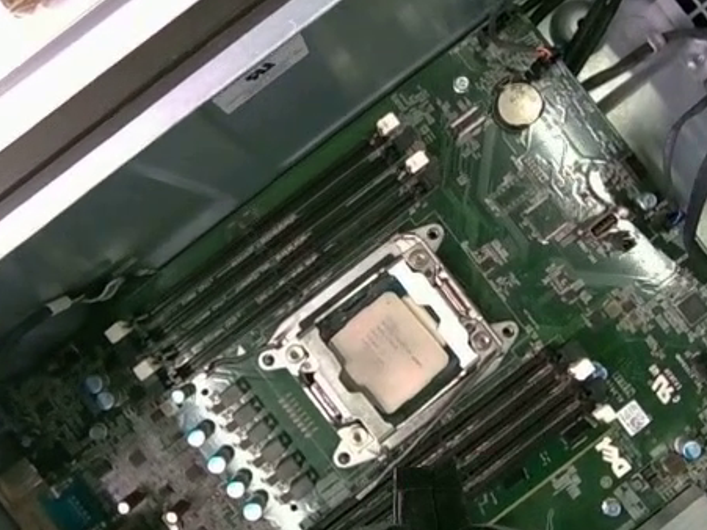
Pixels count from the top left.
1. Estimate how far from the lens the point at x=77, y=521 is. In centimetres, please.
28.4 cm
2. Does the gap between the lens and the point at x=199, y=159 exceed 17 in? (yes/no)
No
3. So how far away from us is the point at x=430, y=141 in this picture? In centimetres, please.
28.2 cm
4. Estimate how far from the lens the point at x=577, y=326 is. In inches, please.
11.0 in
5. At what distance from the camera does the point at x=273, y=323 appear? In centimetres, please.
28.6 cm
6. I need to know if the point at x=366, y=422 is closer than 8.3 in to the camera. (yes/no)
No
